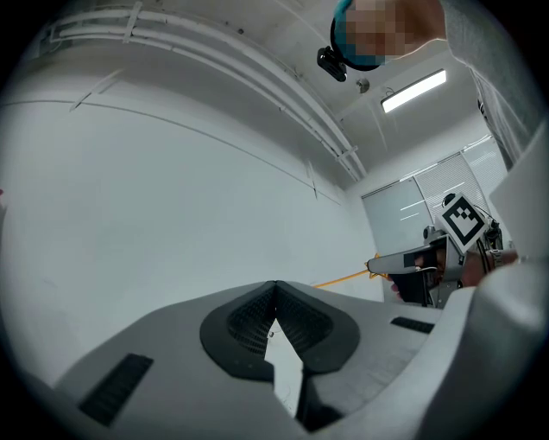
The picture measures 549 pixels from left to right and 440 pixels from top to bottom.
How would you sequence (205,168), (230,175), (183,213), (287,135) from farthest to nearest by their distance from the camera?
1. (287,135)
2. (230,175)
3. (205,168)
4. (183,213)

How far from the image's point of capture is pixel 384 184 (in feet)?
6.25

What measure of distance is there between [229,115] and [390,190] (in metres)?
2.69

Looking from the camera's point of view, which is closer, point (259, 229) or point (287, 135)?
point (259, 229)

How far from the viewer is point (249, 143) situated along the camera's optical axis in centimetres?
109.0

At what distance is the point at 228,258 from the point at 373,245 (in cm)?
233.1

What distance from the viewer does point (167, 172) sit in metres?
0.56

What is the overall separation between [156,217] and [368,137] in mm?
3620

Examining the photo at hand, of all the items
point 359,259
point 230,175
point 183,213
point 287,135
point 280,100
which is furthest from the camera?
point 359,259

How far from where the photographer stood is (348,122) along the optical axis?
201.8 cm

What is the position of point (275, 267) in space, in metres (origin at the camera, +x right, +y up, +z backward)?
(0.009, -0.317, -0.839)

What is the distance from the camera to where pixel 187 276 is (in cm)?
50.1

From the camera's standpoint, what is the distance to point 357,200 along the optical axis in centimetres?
228.6

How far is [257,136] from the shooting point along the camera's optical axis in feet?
4.03

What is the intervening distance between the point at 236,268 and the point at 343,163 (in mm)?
2210

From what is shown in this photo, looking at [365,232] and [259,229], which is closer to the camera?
[259,229]

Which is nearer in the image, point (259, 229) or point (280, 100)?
point (259, 229)

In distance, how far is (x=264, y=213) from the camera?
0.93 meters

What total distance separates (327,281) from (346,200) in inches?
73.96

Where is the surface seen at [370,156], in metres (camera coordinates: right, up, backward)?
(1.975, 1.293, -2.162)

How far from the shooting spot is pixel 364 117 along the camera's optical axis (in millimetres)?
1819

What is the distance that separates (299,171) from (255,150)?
622 millimetres

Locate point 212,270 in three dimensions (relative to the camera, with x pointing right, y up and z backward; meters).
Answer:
(-0.304, -0.248, -0.586)
